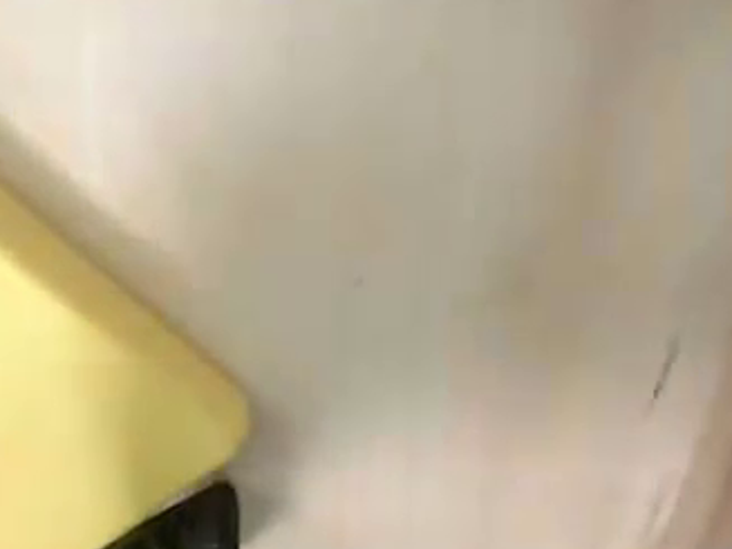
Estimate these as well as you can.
In camera coordinates, point (66,254) has a depth of 99 mm.
The distance between the lens and the bare tray floor at pixel (475,272) is 103 mm.
Point (495,431) sits 113 mm from the camera.
The estimated depth of point (677,442) from the camera is 115 mm.
Point (213,433) is at a depth of 105 mm.
The camera's distance to point (72,397) comes out to 101 mm.
Taking depth into account, the bare tray floor at pixel (475,272) and point (507,370) are 13 mm apart.
